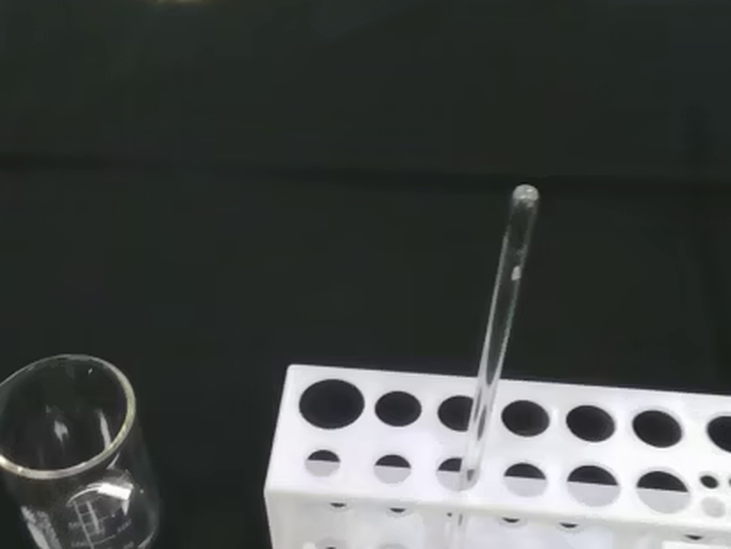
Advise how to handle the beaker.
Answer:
Grip gently; it's fragile glass.
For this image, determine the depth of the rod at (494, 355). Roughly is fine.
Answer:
16 inches
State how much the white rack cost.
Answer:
The photo can't show what the rack cost, so I can't tell.
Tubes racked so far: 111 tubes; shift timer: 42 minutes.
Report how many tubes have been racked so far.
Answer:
111 tubes
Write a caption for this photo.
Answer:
A clear glass rod leans in a white test tube rack near a glass beaker on a dark surface.
